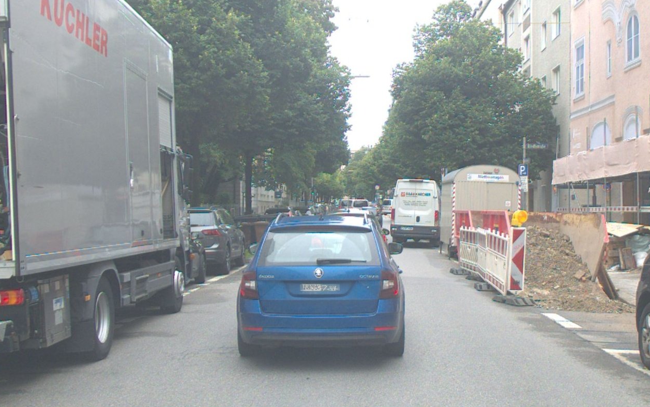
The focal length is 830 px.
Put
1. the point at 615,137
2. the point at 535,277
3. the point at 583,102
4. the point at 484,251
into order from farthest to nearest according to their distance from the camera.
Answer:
the point at 583,102
the point at 615,137
the point at 484,251
the point at 535,277

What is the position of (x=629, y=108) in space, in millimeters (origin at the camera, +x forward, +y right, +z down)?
(25826, 9531, -2839)

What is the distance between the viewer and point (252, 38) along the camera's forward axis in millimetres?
25726

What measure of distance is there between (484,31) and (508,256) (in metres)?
29.0

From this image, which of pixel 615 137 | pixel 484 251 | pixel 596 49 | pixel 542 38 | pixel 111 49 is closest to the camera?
pixel 111 49

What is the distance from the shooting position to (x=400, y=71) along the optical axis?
138 ft

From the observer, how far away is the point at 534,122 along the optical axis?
3902 centimetres

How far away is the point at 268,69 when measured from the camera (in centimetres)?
2492

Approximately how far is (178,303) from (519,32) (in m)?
43.0

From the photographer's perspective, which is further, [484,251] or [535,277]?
[484,251]

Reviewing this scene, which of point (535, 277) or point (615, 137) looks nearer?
point (535, 277)

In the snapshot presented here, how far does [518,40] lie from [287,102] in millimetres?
27060

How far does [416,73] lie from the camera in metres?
40.0

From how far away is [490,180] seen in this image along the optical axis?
85.7 feet

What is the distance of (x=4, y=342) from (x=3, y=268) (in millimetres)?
587

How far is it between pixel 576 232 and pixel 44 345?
1245 centimetres

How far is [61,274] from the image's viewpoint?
8.42 metres

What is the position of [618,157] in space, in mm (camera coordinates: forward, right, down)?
(24640, 8756, -1314)

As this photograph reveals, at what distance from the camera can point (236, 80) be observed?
2301 centimetres

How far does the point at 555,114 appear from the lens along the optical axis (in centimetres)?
4195

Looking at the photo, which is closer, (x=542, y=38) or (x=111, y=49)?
(x=111, y=49)

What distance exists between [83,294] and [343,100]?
2955cm

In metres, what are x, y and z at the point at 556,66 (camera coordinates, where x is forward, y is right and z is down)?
(41.46, 11.60, -6.56)
